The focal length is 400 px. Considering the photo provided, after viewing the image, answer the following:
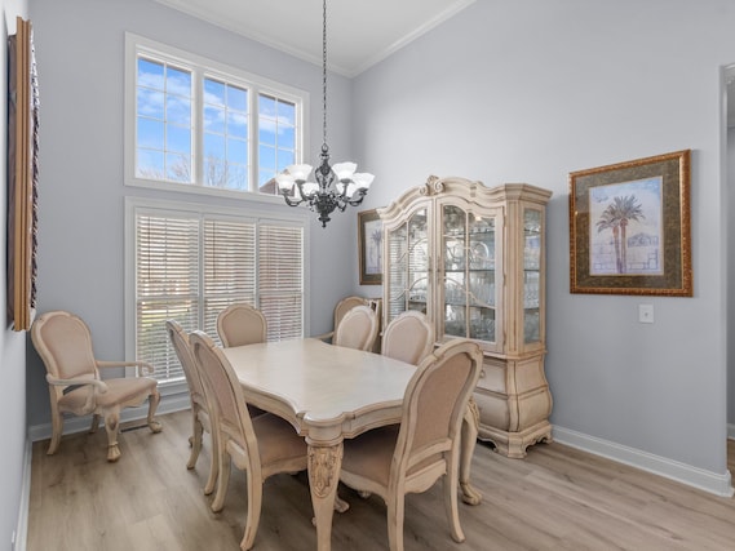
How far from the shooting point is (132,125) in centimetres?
373

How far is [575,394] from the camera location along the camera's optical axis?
3.17m

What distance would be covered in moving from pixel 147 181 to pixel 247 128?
1297mm

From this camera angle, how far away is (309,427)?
5.69 feet

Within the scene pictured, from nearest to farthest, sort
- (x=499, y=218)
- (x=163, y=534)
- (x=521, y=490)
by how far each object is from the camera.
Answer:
1. (x=163, y=534)
2. (x=521, y=490)
3. (x=499, y=218)

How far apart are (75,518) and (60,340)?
1.53m

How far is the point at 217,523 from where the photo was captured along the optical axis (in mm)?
2165

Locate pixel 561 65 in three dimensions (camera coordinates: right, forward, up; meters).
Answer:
(1.55, 3.25, 1.69)

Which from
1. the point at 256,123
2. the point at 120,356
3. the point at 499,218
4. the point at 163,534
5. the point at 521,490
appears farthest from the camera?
the point at 256,123

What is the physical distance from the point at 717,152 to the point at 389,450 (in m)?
2.65

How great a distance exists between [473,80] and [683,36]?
167 cm

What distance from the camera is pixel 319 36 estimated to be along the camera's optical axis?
457 centimetres

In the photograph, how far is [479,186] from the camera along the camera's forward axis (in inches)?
128

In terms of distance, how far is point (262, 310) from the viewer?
4.61 m

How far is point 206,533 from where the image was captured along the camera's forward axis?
208 centimetres

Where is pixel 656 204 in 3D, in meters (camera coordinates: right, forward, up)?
(1.95, 2.74, 0.48)

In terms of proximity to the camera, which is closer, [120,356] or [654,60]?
[654,60]

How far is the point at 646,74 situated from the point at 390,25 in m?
2.66

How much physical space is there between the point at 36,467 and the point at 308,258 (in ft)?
10.2

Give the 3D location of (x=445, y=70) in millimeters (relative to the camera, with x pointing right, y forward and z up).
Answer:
(802, 4189, 2128)

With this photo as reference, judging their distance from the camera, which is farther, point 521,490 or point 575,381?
point 575,381

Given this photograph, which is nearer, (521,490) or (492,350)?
(521,490)

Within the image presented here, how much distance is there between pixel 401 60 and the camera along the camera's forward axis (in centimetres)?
473
